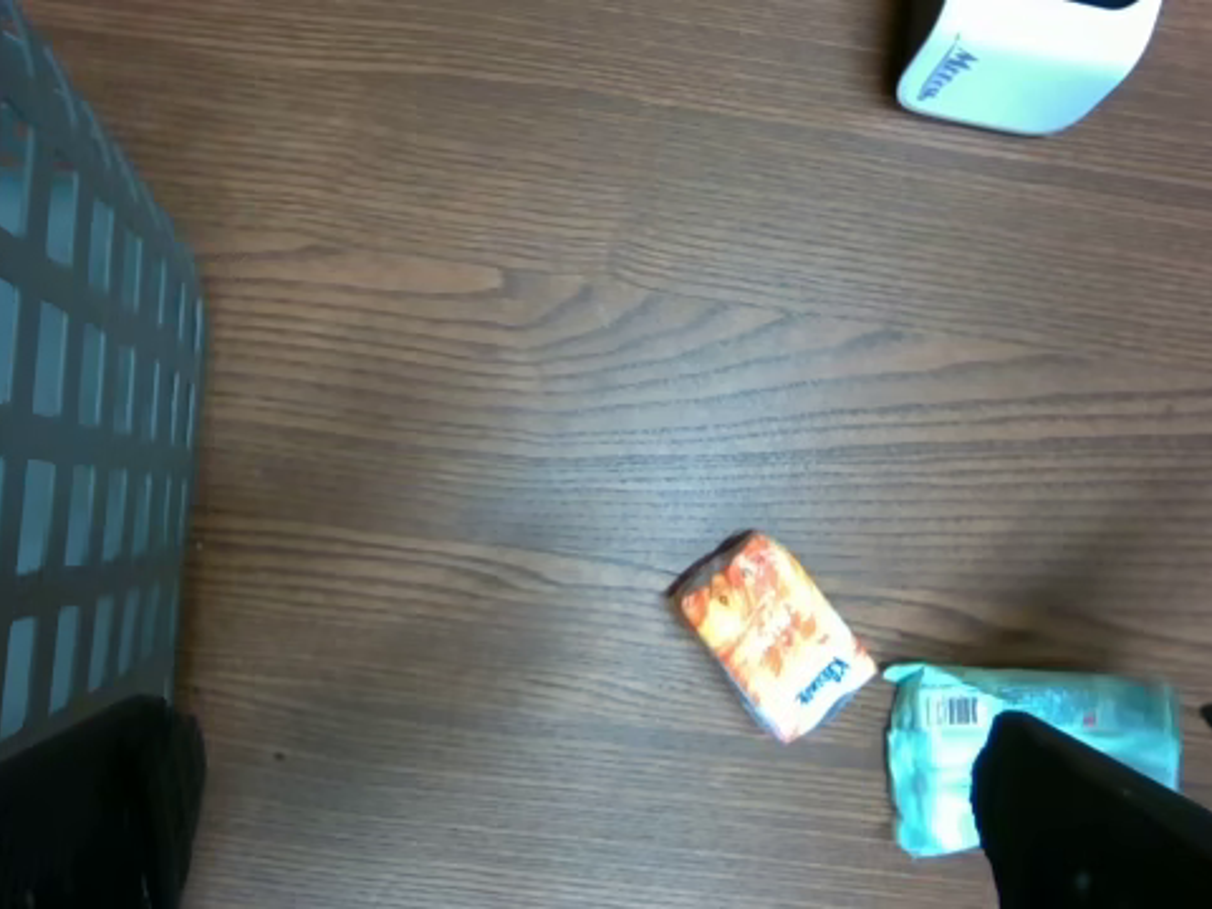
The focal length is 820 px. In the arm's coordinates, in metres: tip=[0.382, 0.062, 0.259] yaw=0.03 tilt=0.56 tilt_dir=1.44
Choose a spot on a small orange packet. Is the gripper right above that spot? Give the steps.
Small orange packet: at (794, 657)
Spot straight below the gripper: (517, 590)
Offset right in the image ≈ 0.114 m
Offset up in the image ≈ -0.024 m
Image right, in the arm's axes = (cos(yaw), sin(yaw)) = (cos(0.03), sin(0.03)) = (1.000, 0.030)
Image up, in the arm's axes = (-sin(yaw), cos(yaw)) = (-0.030, 1.000)
Move = offset right * image right + offset up * image up = 0.114 * (1.000, 0.030) + (-0.024) * (-0.030, 1.000) = (0.115, -0.021) m
Goal = tip + move = (0.382, 0.062) + (0.115, -0.021) = (0.497, 0.041) m
Distance to move = sqrt(0.115^2 + (-0.021)^2) = 0.117 m
Lined up (within 0.02 m)? 0.117 >= 0.02, so no
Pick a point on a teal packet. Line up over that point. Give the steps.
Teal packet: at (1114, 710)
Spot straight below the gripper: (517, 590)
Offset right in the image ≈ 0.253 m
Offset up in the image ≈ -0.048 m
Image right, in the arm's axes = (cos(yaw), sin(yaw)) = (cos(0.03), sin(0.03)) = (1.000, 0.030)
Image up, in the arm's axes = (-sin(yaw), cos(yaw)) = (-0.030, 1.000)
Move = offset right * image right + offset up * image up = 0.253 * (1.000, 0.030) + (-0.048) * (-0.030, 1.000) = (0.254, -0.040) m
Goal = tip + move = (0.382, 0.062) + (0.254, -0.040) = (0.636, 0.022) m
Distance to move = sqrt(0.254^2 + (-0.040)^2) = 0.257 m
Lined up before the move (within 0.02 m)? 0.257 >= 0.02, so no
